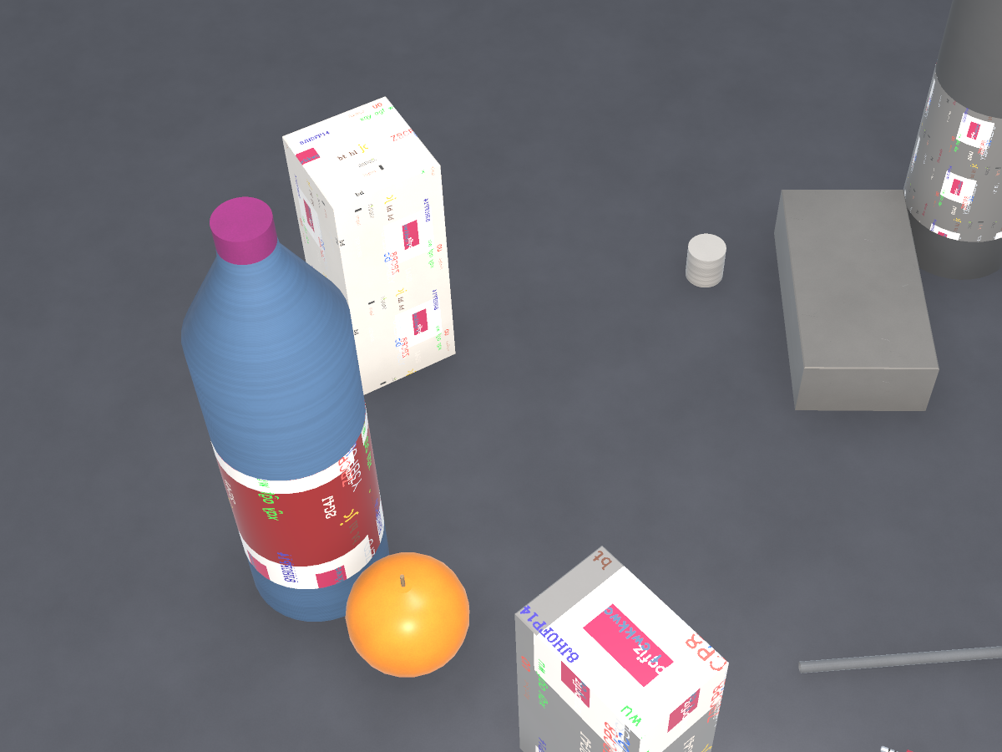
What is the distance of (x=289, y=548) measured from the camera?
84.9 centimetres

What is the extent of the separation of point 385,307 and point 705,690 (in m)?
0.368

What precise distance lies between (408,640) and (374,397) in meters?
0.230

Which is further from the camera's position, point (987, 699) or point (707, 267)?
point (707, 267)

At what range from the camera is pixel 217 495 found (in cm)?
97.7

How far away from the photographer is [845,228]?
3.442ft

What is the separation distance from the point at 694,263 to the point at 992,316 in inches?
8.52

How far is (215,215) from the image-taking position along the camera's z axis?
27.65 inches

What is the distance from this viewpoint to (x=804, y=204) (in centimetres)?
106.5

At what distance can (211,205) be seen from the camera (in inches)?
45.19

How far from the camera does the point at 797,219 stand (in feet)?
3.464

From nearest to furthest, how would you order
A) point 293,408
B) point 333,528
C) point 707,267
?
1. point 293,408
2. point 333,528
3. point 707,267

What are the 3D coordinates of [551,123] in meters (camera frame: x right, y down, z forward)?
(0.041, -0.205, 1.196)

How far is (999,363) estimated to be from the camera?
1.029m

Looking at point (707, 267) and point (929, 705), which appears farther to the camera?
point (707, 267)

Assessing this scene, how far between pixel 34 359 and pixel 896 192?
0.634m

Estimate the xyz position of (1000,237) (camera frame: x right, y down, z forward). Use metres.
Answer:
(0.356, -0.099, 1.049)
